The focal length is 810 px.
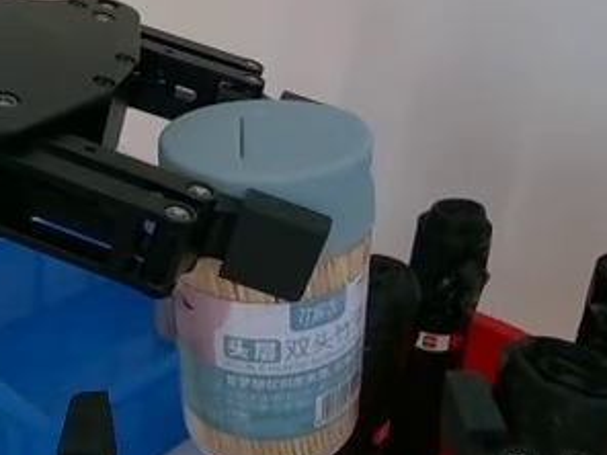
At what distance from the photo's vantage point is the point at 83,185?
0.476 ft

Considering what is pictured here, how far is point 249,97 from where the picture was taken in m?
0.216

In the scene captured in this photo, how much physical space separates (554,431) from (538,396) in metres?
0.013

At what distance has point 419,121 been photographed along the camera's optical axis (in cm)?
61.0

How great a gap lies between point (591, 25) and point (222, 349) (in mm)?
415

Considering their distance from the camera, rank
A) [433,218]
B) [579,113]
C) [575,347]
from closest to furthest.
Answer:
[575,347]
[433,218]
[579,113]

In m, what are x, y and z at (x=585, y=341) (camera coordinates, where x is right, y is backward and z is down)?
(0.134, -0.397, 0.053)

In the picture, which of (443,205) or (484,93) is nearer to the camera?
(443,205)

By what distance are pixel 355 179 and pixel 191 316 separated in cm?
4.8

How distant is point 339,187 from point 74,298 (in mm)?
449

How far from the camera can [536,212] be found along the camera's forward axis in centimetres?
57.5

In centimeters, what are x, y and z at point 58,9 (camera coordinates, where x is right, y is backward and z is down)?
(-6.1, -19.5, -5.5)

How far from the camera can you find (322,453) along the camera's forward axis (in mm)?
202

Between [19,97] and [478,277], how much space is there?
31.0cm

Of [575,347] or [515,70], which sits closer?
[575,347]

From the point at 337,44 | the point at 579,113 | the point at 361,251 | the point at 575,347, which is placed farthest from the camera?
the point at 337,44

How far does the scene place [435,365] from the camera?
44.9 centimetres

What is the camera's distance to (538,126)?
55.4 cm

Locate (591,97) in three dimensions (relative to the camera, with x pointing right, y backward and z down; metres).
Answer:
(0.186, -0.527, -0.085)

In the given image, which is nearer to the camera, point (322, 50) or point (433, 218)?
point (433, 218)

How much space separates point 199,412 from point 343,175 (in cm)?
7.0

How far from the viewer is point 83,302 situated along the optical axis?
579 mm

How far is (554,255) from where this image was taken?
0.577 m
